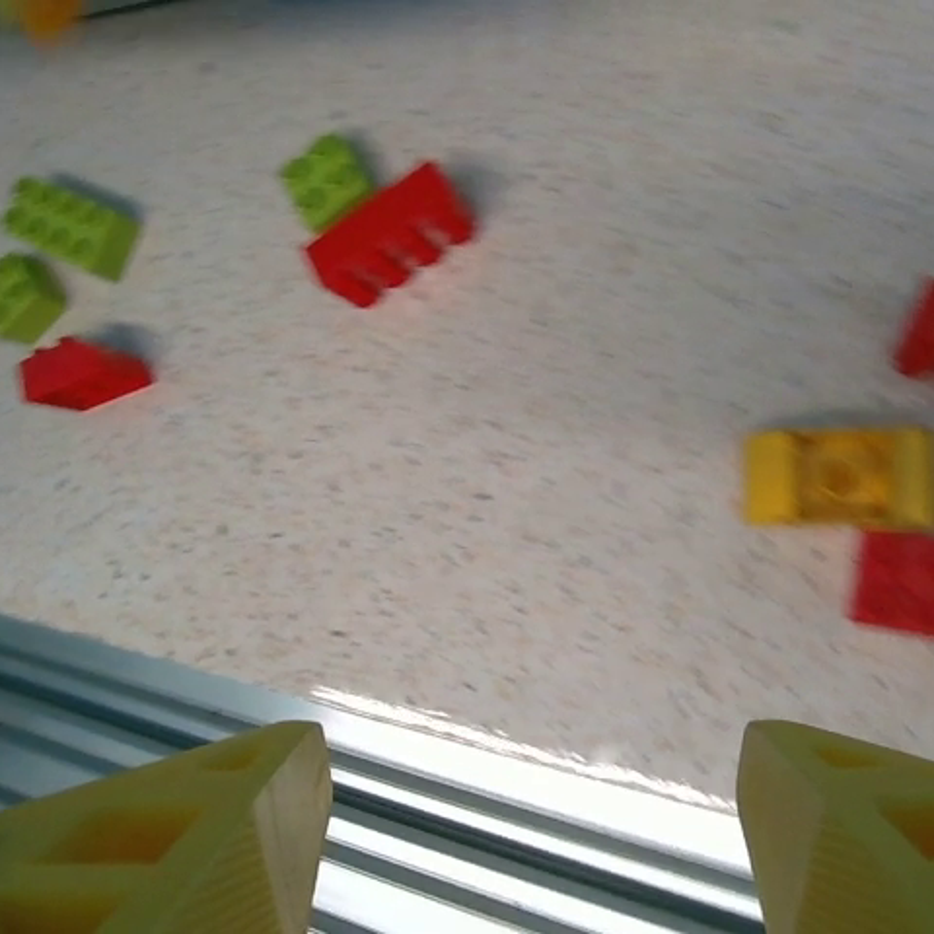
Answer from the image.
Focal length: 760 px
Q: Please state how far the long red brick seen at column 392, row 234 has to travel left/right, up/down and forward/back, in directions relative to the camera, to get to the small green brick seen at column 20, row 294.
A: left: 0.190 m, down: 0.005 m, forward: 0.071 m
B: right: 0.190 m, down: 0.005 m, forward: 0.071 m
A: A
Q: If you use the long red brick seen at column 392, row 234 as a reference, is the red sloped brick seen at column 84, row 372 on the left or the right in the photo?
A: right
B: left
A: B
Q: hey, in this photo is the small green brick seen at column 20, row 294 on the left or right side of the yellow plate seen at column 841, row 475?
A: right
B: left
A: B
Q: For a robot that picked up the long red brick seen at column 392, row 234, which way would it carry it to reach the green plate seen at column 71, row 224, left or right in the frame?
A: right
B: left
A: B
